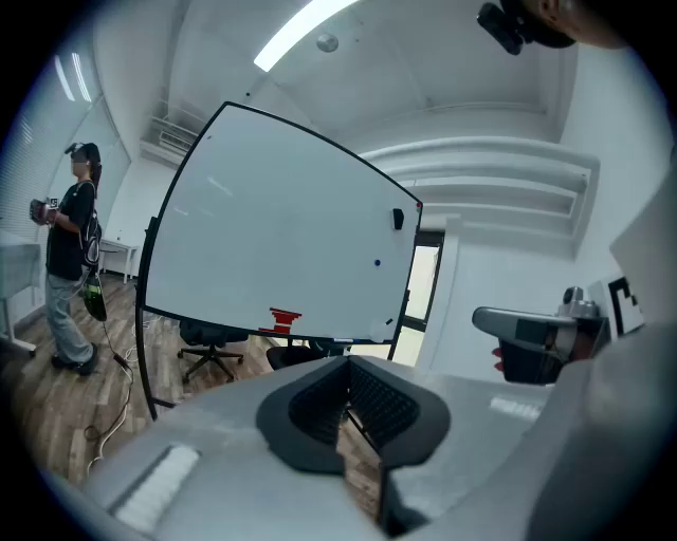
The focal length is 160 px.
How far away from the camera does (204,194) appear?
43.8cm

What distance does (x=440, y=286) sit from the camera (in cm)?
104.6

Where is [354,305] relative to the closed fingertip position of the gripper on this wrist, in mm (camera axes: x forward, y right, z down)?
(637, 57, 108)

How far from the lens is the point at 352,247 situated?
722 mm

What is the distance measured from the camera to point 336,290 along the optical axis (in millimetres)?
699

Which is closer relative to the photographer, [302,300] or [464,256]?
[302,300]

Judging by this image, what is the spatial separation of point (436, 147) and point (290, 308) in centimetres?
113.7

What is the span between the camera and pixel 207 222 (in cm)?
45.6

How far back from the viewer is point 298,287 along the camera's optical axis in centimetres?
62.4

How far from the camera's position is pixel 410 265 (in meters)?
0.905

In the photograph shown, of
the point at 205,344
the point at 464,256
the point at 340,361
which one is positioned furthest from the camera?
the point at 205,344

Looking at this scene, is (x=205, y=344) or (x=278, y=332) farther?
(x=205, y=344)

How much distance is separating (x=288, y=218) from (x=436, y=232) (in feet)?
4.553

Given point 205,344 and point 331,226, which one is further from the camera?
point 205,344

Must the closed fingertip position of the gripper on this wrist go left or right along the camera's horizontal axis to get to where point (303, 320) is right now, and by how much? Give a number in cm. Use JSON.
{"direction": "left", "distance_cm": 16.7}

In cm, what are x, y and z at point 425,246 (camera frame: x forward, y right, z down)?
(149.6, 85.6, -25.8)

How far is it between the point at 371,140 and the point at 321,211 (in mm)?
1709

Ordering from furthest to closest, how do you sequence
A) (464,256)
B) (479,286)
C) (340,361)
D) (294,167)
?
(464,256)
(479,286)
(294,167)
(340,361)

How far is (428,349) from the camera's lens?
1014mm

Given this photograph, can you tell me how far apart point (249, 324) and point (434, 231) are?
1.625 m

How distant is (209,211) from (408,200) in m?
0.993

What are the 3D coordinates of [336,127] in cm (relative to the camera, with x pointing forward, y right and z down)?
(173.0, -5.8, -197.6)

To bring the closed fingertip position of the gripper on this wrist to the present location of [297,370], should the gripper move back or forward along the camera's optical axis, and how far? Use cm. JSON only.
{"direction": "back", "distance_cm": 2.7}

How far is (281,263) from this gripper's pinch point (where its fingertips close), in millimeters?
540

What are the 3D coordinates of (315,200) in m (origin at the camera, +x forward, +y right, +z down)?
(0.629, -0.106, -0.302)

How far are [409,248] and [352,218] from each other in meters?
0.411

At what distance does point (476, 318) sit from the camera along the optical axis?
13.0 cm
